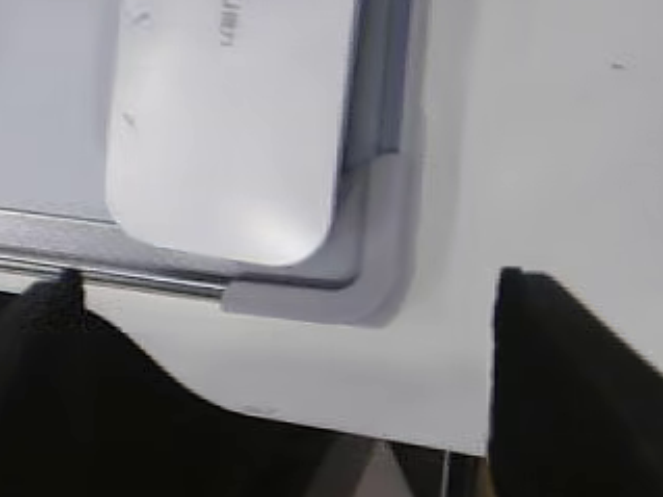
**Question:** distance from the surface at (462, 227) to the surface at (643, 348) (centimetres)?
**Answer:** 5.8

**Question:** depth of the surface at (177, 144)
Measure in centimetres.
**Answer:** 26.1

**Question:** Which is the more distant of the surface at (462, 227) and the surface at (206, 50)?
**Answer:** surface at (462, 227)

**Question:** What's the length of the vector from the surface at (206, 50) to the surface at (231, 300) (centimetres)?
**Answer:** 7.1

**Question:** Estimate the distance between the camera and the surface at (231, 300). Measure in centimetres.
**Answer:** 28.4

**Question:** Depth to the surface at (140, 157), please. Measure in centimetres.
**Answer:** 26.4

